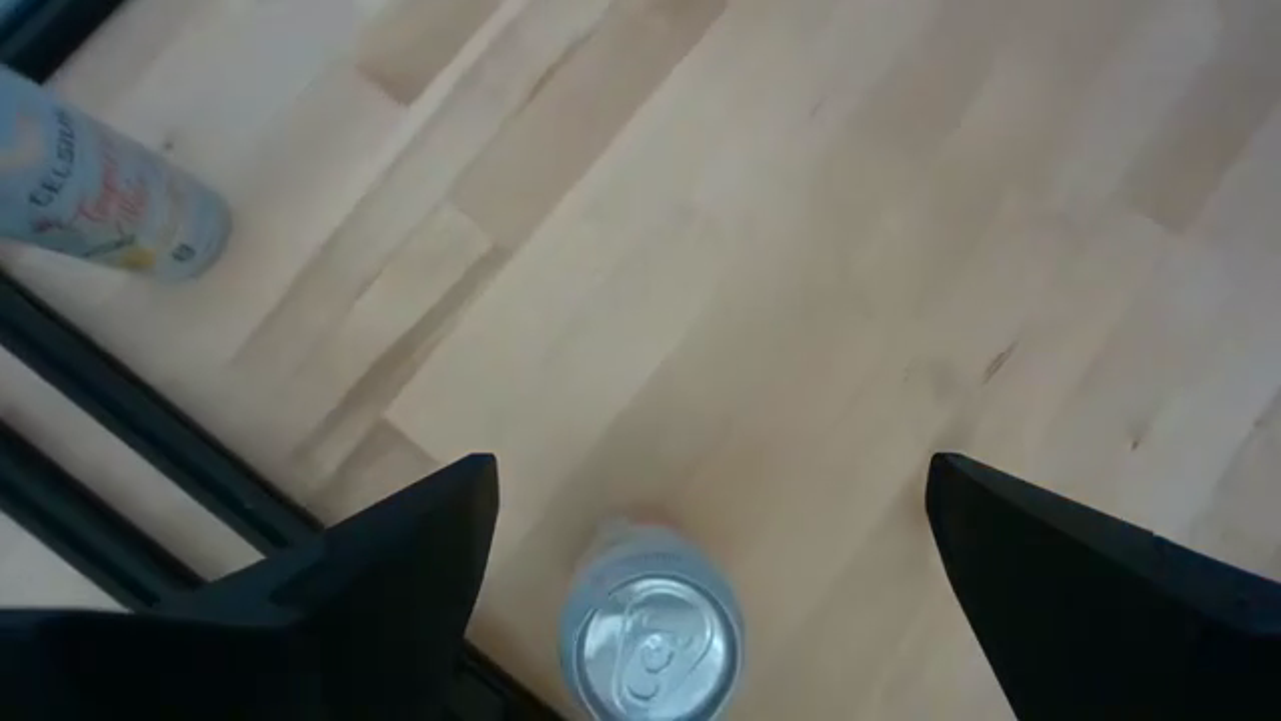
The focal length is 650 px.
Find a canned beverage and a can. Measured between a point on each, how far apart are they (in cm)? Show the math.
Canned beverage: pixel (651, 619), depth ≈ 20.8 cm
Can: pixel (101, 203), depth ≈ 25.2 cm
Difference across the image ≈ 26.0 cm
Depth difference = 25.2 - 20.8 = 4.4 cm
Total distance = sqrt(difference across the image^2 + depth difference^2) = sqrt(26.0^2 + 4.4^2) = 26.4 cm
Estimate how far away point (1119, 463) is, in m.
0.353
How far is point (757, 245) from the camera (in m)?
0.348
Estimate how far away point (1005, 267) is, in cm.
35.7
